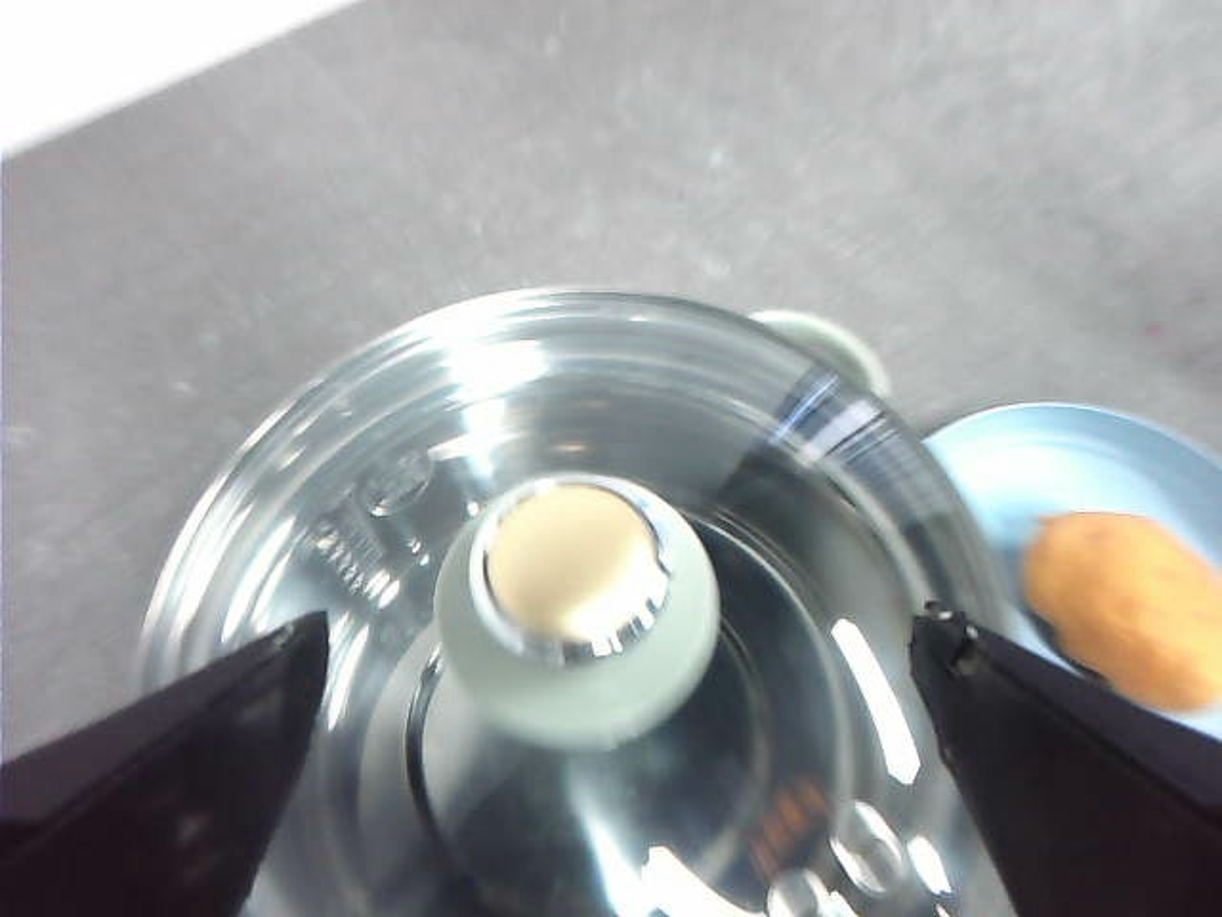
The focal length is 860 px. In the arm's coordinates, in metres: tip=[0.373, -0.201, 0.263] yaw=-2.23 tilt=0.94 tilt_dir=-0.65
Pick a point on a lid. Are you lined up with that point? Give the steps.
Lid: at (753, 772)
Spot straight below the gripper: (638, 882)
Error right in the picture: about 0.040 m
Error up in the picture: about 0.025 m
Picture right, in the arm's axes = (cos(yaw), sin(yaw)) = (cos(-2.23), sin(-2.23)) = (-0.612, -0.790)
Picture up, in the arm's axes = (-sin(yaw), cos(yaw)) = (0.790, -0.612)
Move = error right * picture right + error up * picture up = 0.040 * (-0.612, -0.790) + 0.025 * (0.790, -0.612) = (-0.005, -0.047) m
Goal = tip + move = (0.373, -0.201) + (-0.005, -0.047) = (0.368, -0.248) m
Distance to move = sqrt((-0.005)^2 + (-0.047)^2) = 0.047 m
Lined up (within 0.02 m)? 0.047 >= 0.02, so no
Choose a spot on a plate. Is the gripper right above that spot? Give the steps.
Plate: at (1024, 463)
Spot straight below the gripper: (638, 882)
Error right in the picture: about 0.192 m
Error up in the picture: about 0.183 m
Picture right, in the arm's axes = (cos(yaw), sin(yaw)) = (cos(-2.23), sin(-2.23)) = (-0.612, -0.790)
Picture up, in the arm's axes = (-sin(yaw), cos(yaw)) = (0.790, -0.612)
Move = error right * picture right + error up * picture up = 0.192 * (-0.612, -0.790) + 0.183 * (0.790, -0.612) = (0.027, -0.264) m
Goal = tip + move = (0.373, -0.201) + (0.027, -0.264) = (0.400, -0.465) m
Distance to move = sqrt(0.027^2 + (-0.264)^2) = 0.265 m
Lined up (within 0.02 m)? 0.265 >= 0.02, so no
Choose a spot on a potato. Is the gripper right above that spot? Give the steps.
Potato: at (1131, 600)
Spot straight below the gripper: (638, 882)
Error right in the picture: about 0.196 m
Error up in the picture: about 0.091 m
Picture right, in the arm's axes = (cos(yaw), sin(yaw)) = (cos(-2.23), sin(-2.23)) = (-0.612, -0.790)
Picture up, in the arm's axes = (-sin(yaw), cos(yaw)) = (0.790, -0.612)
Move = error right * picture right + error up * picture up = 0.196 * (-0.612, -0.790) + 0.091 * (0.790, -0.612) = (-0.048, -0.211) m
Goal = tip + move = (0.373, -0.201) + (-0.048, -0.211) = (0.325, -0.412) m
Distance to move = sqrt((-0.048)^2 + (-0.211)^2) = 0.216 m
Lined up (within 0.02 m)? 0.216 >= 0.02, so no
